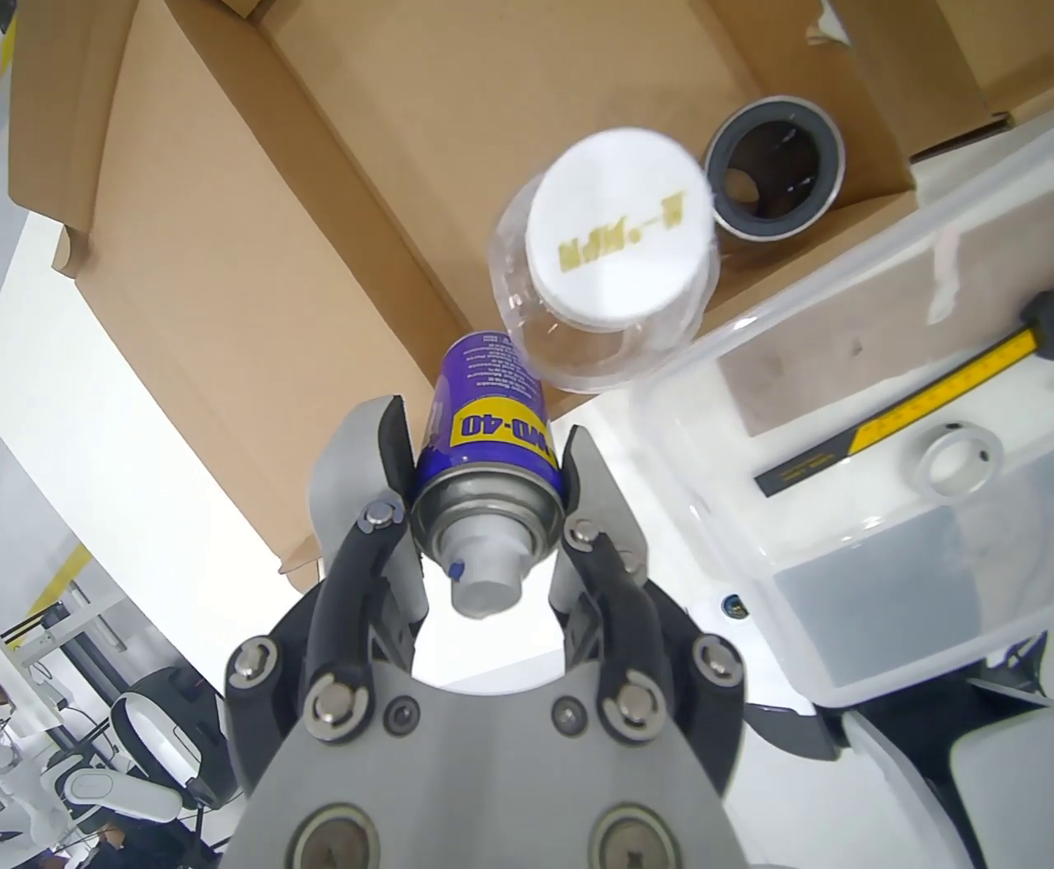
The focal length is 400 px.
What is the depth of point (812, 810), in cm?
120.3
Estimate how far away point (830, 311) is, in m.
0.207
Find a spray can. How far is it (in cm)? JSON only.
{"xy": [488, 505], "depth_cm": 10.2}
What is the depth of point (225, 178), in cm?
20.4
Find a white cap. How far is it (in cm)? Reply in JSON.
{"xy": [484, 553], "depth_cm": 9.7}
